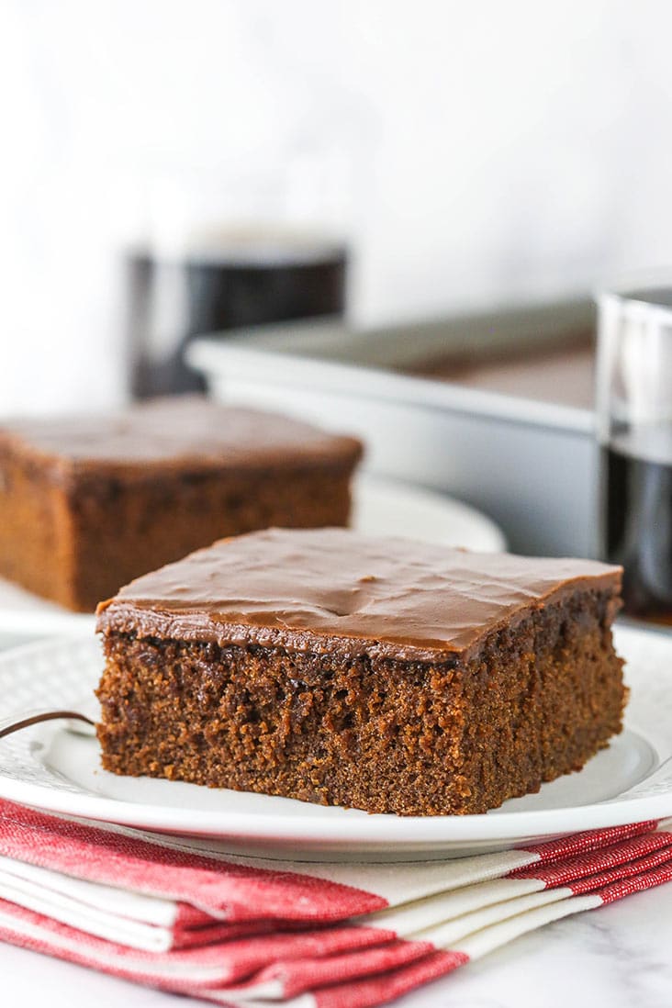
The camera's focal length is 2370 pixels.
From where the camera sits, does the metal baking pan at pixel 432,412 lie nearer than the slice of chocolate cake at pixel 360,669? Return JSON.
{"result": false}
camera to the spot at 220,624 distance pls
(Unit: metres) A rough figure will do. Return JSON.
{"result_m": 0.47}
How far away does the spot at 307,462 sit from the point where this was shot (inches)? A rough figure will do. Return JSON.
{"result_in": 26}
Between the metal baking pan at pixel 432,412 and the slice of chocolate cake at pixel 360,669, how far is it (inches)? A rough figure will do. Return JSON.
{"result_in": 9}
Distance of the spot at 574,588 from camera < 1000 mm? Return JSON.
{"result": true}
